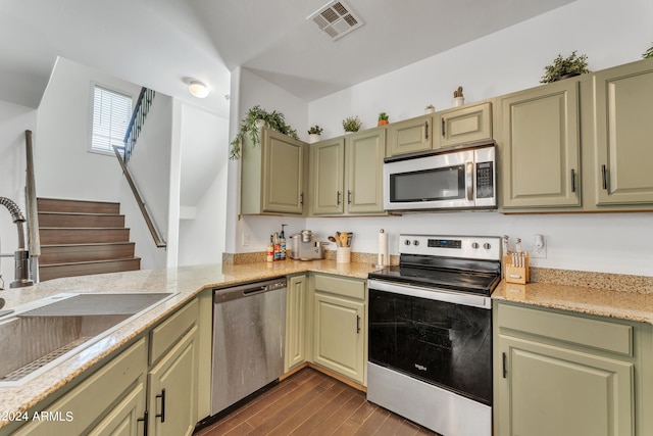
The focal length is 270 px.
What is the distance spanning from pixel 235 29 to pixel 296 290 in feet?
7.04

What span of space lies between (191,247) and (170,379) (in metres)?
3.62

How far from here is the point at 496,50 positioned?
214 centimetres

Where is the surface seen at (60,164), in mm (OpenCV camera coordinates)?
(-4379, -874, 4445)

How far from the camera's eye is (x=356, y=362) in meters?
2.10

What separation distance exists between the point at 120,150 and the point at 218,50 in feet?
12.9

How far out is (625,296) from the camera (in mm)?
1508

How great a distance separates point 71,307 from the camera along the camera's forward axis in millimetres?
1228

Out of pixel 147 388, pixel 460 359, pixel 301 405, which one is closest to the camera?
pixel 147 388

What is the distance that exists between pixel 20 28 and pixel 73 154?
3190 millimetres

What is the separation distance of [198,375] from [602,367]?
216cm

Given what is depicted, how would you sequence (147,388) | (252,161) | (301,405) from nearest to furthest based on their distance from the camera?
(147,388), (301,405), (252,161)

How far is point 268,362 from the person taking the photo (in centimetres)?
209

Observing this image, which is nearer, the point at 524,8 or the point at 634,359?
the point at 634,359

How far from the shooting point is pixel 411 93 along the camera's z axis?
2545 mm

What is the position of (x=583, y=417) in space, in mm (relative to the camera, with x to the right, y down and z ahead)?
(1243, 963, 1307)

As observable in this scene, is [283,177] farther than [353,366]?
Yes

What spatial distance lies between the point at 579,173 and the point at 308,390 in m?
2.37

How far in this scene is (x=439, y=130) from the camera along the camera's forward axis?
2.05 metres

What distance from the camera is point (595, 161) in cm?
152

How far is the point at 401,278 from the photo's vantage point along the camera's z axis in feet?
6.09

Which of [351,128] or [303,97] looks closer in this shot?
[351,128]

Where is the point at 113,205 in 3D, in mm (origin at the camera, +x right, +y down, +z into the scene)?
(-3597, -207, 4562)
